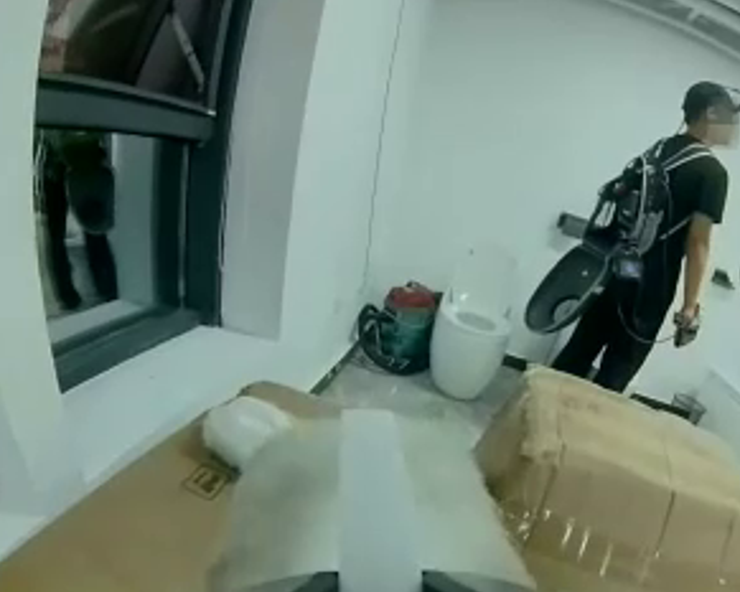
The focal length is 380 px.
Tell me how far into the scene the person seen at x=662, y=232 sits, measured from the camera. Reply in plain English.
Relative to the camera, the person seen at x=662, y=232 sits at a depth of 129.2 cm.
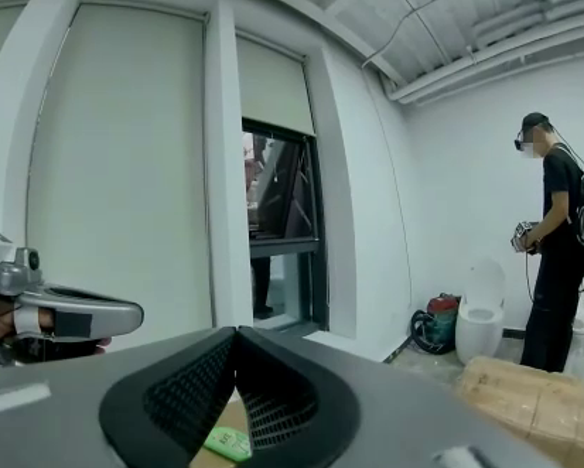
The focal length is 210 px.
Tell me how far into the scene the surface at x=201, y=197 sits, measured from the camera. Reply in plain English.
Relative to the camera, the surface at x=201, y=197 sits at a depth of 92.1 cm.
